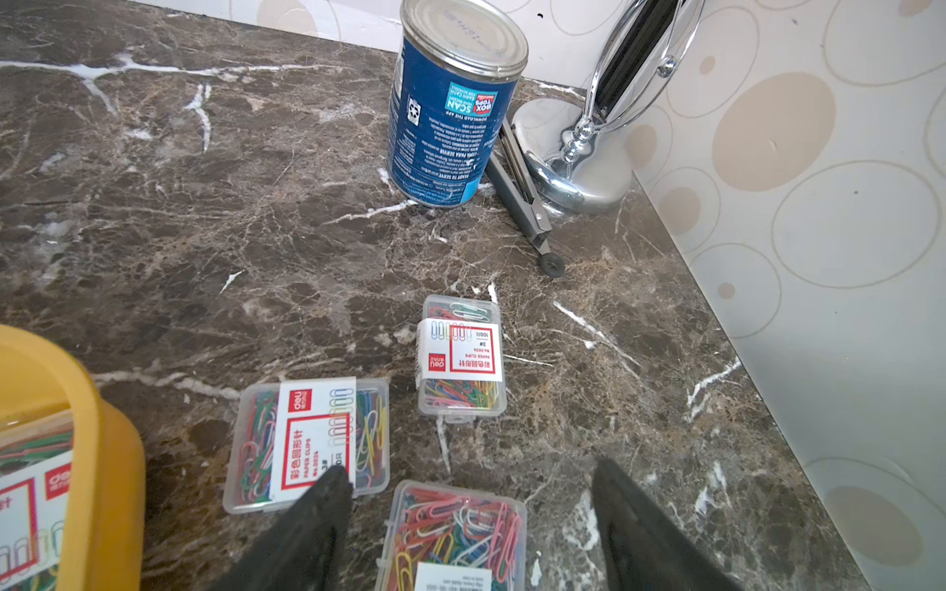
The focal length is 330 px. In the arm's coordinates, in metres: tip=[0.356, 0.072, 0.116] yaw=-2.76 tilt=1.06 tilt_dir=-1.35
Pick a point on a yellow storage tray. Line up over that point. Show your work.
Yellow storage tray: at (96, 544)
Spot straight below the gripper: (425, 499)
Gap right in the image ≈ -0.106 m
Gap up in the image ≈ -0.015 m
Image right, in the arm's axes = (cos(yaw), sin(yaw)) = (cos(-2.76), sin(-2.76)) = (-0.928, -0.372)
Image up, in the arm's axes = (-sin(yaw), cos(yaw)) = (0.372, -0.928)
Move = gap right · image right + gap up · image up = -0.106 · (-0.928, -0.372) + (-0.015) · (0.372, -0.928) = (0.093, 0.053) m
Goal = tip + move = (0.356, 0.072) + (0.093, 0.053) = (0.449, 0.125) m
Distance to move = √(0.093² + 0.053²) = 0.107 m
Lined up already (within 0.02 m)? 0.107 ≥ 0.02, so no
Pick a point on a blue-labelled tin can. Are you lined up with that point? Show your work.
Blue-labelled tin can: at (464, 52)
Spot straight below the gripper: (425, 499)
Gap right in the image ≈ -0.011 m, ignoring height (the point only appears right of the landing spot because of the viewpoint)
Gap up in the image ≈ 0.209 m
Image right, in the arm's axes = (cos(yaw), sin(yaw)) = (cos(-2.76), sin(-2.76)) = (-0.928, -0.372)
Image up, in the arm's axes = (-sin(yaw), cos(yaw)) = (0.372, -0.928)
Move = gap right · image right + gap up · image up = -0.011 · (-0.928, -0.372) + 0.209 · (0.372, -0.928) = (0.088, -0.190) m
Goal = tip + move = (0.356, 0.072) + (0.088, -0.190) = (0.444, -0.118) m
Distance to move = √(0.088² + (-0.190)²) = 0.209 m
Lined up (within 0.02 m)? 0.209 ≥ 0.02, so no
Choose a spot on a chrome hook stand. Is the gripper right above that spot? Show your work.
Chrome hook stand: at (569, 138)
Spot straight below the gripper: (425, 499)
Gap right in the image ≈ 0.125 m
Gap up in the image ≈ 0.313 m
Image right, in the arm's axes = (cos(yaw), sin(yaw)) = (cos(-2.76), sin(-2.76)) = (-0.928, -0.372)
Image up, in the arm's axes = (-sin(yaw), cos(yaw)) = (0.372, -0.928)
Move = gap right · image right + gap up · image up = 0.125 · (-0.928, -0.372) + 0.313 · (0.372, -0.928) = (0.000, -0.337) m
Goal = tip + move = (0.356, 0.072) + (0.000, -0.337) = (0.356, -0.265) m
Distance to move = √(0.000² + (-0.337)²) = 0.337 m
Lined up (within 0.02 m)? 0.337 ≥ 0.02, so no
